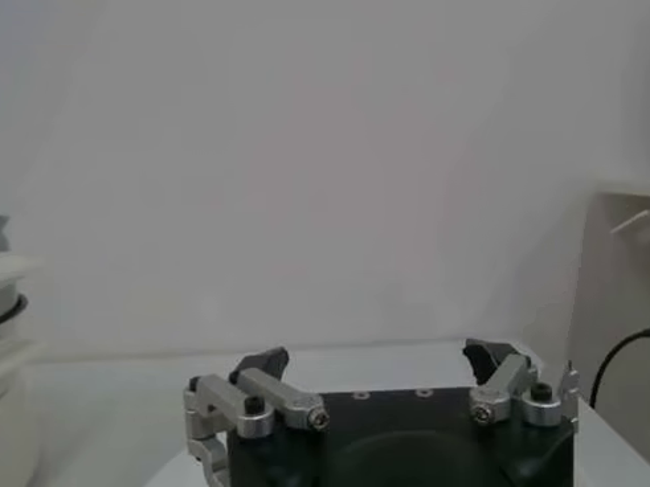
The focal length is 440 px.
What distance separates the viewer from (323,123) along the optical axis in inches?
22.40

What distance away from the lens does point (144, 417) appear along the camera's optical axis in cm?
46.9

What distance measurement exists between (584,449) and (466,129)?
0.39 meters

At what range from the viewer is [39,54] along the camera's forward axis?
0.57 meters

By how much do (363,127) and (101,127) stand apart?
33.7cm

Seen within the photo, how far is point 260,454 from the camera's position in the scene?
0.14 m

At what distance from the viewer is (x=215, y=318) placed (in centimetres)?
62.1

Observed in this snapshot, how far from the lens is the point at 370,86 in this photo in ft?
1.84

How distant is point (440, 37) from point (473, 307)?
365mm

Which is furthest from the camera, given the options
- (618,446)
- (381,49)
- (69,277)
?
(69,277)

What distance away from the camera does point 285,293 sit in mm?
611

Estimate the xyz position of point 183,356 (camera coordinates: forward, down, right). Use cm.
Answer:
(62.6, 16.0, -19.9)

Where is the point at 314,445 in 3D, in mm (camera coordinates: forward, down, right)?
(137, 64, -3)

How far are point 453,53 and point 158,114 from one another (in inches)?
15.18

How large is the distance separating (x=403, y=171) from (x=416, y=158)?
0.080 ft

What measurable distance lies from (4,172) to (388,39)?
52.6cm

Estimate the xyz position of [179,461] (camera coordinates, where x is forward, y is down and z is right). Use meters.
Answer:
(0.355, 0.176, -0.117)

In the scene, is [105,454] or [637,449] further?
[637,449]

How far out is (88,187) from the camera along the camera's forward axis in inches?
23.38

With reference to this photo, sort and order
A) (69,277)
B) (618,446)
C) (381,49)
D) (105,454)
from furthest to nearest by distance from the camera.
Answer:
(69,277)
(381,49)
(105,454)
(618,446)

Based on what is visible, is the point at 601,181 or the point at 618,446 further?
the point at 601,181

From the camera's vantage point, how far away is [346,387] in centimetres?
50.2

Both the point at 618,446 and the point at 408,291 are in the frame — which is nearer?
the point at 618,446
